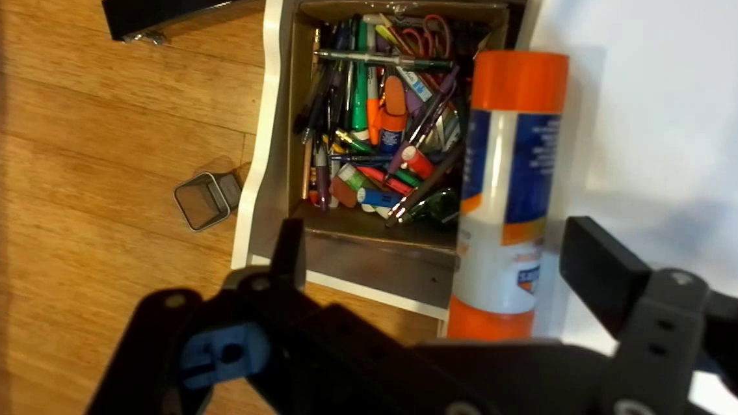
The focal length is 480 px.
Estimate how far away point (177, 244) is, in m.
1.11
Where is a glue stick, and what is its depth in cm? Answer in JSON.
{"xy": [509, 198], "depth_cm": 17.4}
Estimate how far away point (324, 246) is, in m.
0.56
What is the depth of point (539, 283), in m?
0.19
